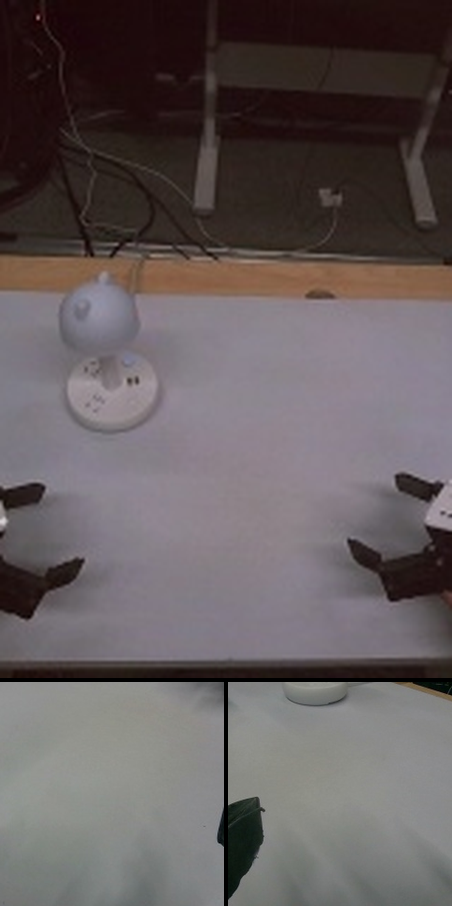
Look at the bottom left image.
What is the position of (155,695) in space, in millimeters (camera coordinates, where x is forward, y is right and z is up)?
(324, 57, 131)

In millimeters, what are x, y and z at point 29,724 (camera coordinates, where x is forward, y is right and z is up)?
(242, -88, 74)

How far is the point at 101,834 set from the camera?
0.169 metres

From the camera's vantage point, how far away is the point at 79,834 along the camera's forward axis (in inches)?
6.54

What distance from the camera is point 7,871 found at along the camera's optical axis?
140mm

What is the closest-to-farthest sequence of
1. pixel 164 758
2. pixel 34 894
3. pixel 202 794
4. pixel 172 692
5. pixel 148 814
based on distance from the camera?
pixel 34 894, pixel 148 814, pixel 202 794, pixel 164 758, pixel 172 692

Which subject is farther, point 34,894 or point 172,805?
point 172,805

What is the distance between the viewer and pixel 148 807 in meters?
0.192

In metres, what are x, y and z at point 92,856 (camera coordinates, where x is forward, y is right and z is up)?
(0.157, -0.013, -0.040)

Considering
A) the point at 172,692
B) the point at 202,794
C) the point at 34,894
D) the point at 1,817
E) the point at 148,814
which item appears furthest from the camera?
the point at 172,692

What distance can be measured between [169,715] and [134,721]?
0.158 feet

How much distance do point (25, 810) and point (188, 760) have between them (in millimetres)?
159

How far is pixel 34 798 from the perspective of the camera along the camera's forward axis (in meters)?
0.179

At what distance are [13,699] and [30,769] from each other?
5.06 inches

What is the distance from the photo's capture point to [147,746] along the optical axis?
246 millimetres

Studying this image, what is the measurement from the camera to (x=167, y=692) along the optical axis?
0.336 m

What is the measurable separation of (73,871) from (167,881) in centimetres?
5.9

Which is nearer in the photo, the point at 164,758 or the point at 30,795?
the point at 30,795

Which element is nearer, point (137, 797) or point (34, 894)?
point (34, 894)

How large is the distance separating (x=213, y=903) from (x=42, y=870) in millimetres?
104

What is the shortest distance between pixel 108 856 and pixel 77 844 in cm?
2.2

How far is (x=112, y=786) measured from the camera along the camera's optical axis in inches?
7.90

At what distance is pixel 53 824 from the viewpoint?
0.167 metres
